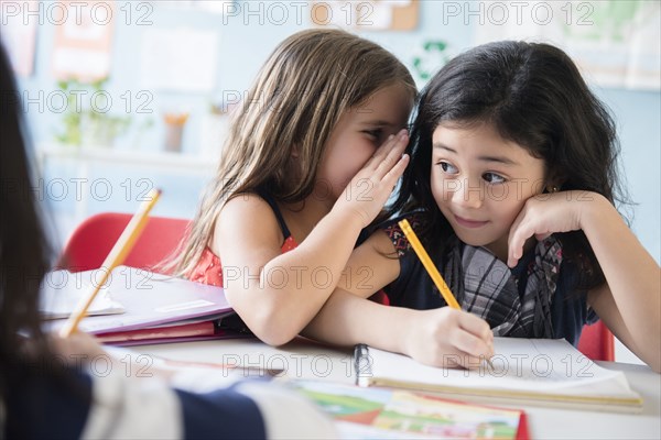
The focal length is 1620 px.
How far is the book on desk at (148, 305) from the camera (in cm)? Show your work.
Edge pixels: (41, 305), (223, 294)
True size: about 18.3 cm
Size in the image = sqrt((223 - 41)^2 + (305 - 294)^2) = 182 px
Distance = focal length * true size / size in the image = 1620 * 18.3 / 182 = 162.9 cm
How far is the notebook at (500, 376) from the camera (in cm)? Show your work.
Edge pixels: (353, 356), (627, 379)
True size: about 25.1 cm
Size in the image = sqrt((627 - 353)^2 + (379 - 356)^2) = 275 px
Distance = focal length * true size / size in the image = 1620 * 25.1 / 275 = 147.9 cm
